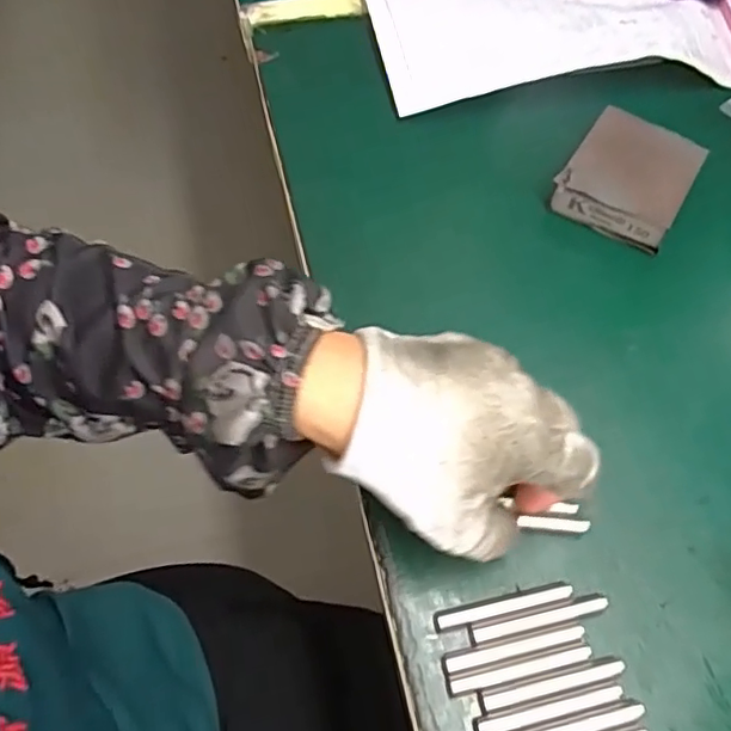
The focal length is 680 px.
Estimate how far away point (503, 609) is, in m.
0.280
